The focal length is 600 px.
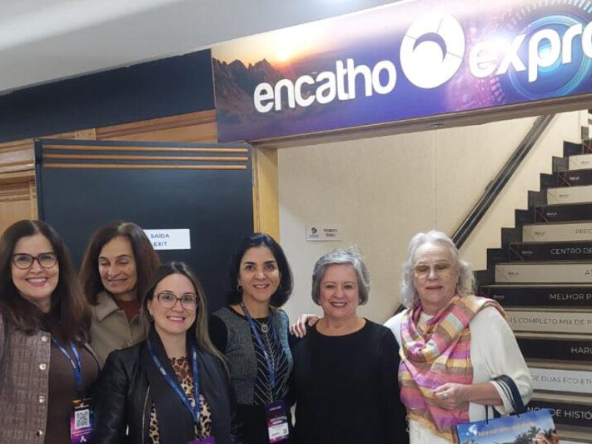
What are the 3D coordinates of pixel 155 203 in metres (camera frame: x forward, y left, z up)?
(3.00, 0.70, 0.09)

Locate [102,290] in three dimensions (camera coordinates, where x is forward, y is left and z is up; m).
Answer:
(2.44, 0.78, -0.28)

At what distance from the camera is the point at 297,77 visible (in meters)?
3.44

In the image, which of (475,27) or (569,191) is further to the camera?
(569,191)

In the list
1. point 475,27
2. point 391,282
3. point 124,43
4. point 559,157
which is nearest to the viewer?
point 475,27

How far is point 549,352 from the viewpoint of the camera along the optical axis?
426 cm

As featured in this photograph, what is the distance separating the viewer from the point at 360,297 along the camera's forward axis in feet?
7.95

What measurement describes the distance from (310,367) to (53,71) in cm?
296

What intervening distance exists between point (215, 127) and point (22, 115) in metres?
1.93

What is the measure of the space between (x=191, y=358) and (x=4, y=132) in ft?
11.9

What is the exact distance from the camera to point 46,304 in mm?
2072

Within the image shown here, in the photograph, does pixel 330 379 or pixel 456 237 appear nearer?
pixel 330 379

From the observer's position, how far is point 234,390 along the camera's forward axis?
88.0 inches

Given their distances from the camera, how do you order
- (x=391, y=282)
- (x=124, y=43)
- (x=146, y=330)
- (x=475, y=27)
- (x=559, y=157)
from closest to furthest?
1. (x=146, y=330)
2. (x=475, y=27)
3. (x=124, y=43)
4. (x=391, y=282)
5. (x=559, y=157)

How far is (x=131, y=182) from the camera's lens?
294 cm

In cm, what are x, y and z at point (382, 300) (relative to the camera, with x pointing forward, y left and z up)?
(483, -69, -63)

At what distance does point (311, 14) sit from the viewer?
3.20 m

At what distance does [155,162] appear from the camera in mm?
3014

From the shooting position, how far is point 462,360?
2137 mm

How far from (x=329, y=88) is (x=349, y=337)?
5.08 feet

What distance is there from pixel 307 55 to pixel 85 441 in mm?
2295

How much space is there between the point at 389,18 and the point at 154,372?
6.95 feet

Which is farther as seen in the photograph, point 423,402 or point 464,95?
point 464,95
